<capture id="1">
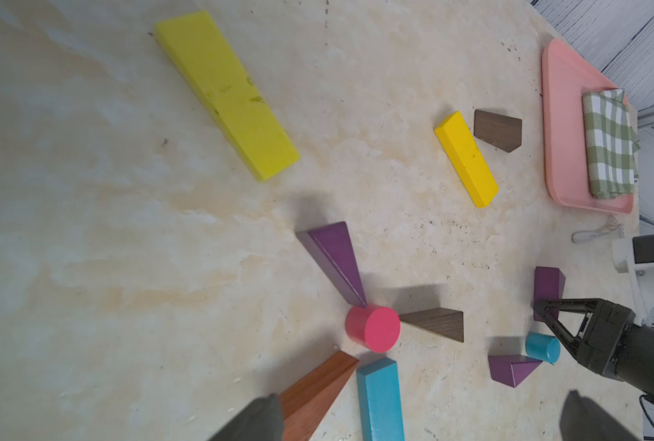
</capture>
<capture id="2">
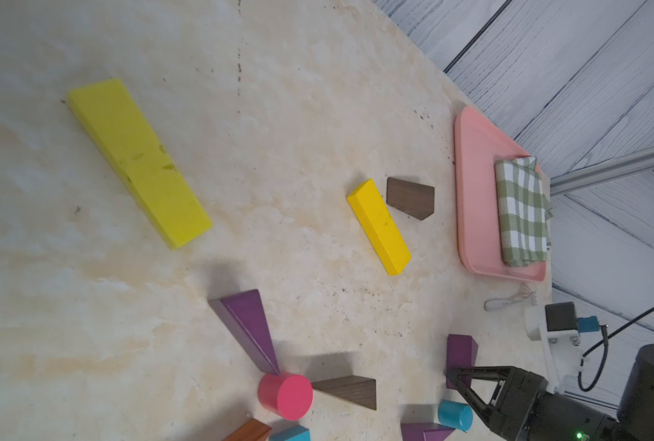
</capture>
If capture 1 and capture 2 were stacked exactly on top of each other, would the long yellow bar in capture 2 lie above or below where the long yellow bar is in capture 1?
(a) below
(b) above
a

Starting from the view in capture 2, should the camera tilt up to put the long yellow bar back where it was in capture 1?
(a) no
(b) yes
a

